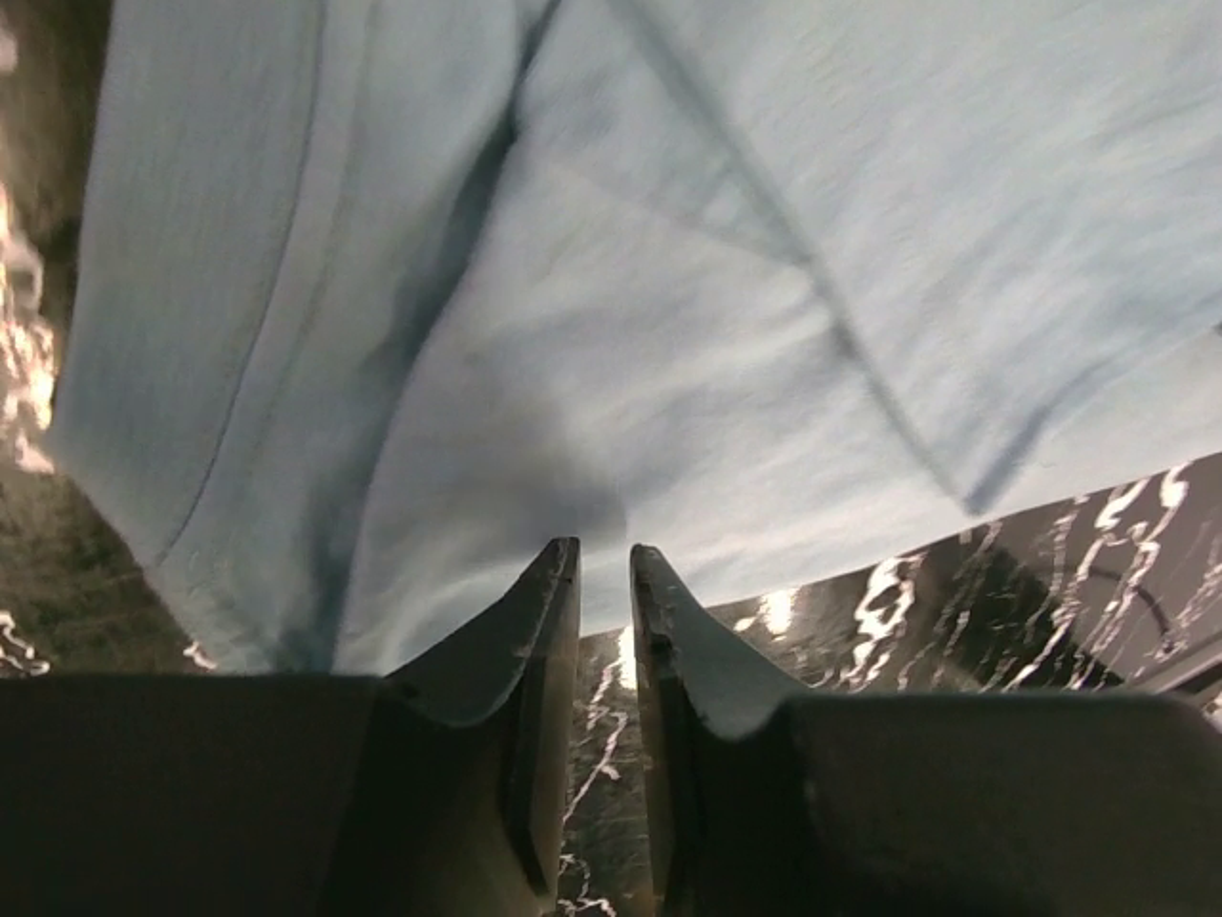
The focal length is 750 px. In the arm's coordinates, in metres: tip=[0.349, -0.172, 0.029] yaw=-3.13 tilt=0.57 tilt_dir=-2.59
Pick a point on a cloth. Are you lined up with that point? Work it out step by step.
Cloth: pixel (778, 291)
Where the gripper would land: (576, 526)
Gap right in the image ≈ 0.045 m
Gap up in the image ≈ 0.045 m
Image right, in the arm's axes = (cos(yaw), sin(yaw)) = (cos(-3.13), sin(-3.13)) = (-1.000, -0.012)
Image up, in the arm's axes = (-sin(yaw), cos(yaw)) = (0.012, -1.000)
Move = gap right * image right + gap up * image up = 0.045 * (-1.000, -0.012) + 0.045 * (0.012, -1.000) = (-0.044, -0.046) m
Target = tip + move = (0.349, -0.172) + (-0.044, -0.046) = (0.305, -0.218) m
Distance to move = sqrt((-0.044)^2 + (-0.046)^2) = 0.064 m
Lined up (within 0.02 m)? 0.064 >= 0.02, so no
